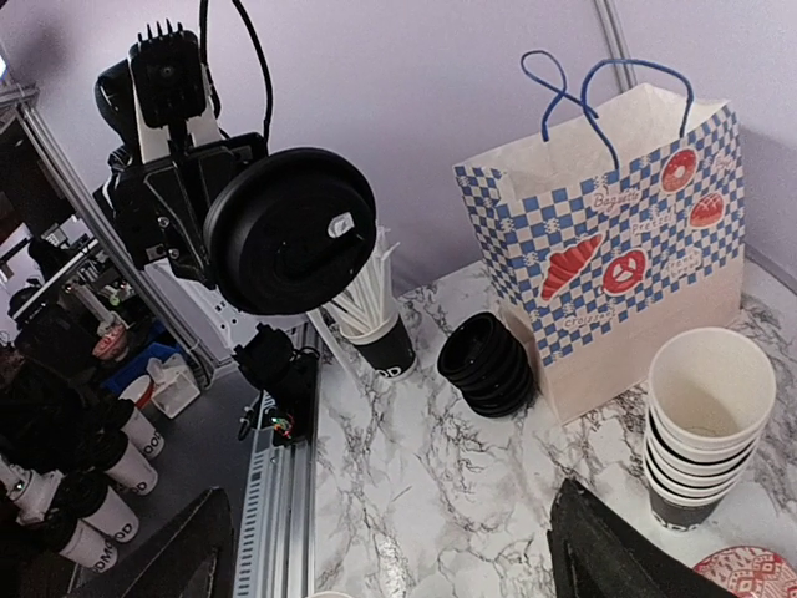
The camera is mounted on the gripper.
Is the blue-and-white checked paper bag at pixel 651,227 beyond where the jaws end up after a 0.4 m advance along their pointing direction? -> no
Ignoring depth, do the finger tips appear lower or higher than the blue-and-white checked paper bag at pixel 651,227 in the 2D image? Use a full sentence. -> In the 2D image, the finger tips appear lower than the blue-and-white checked paper bag at pixel 651,227.
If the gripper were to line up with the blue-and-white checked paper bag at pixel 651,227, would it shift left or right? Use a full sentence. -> For alignment with the blue-and-white checked paper bag at pixel 651,227, the direction of travel is right.
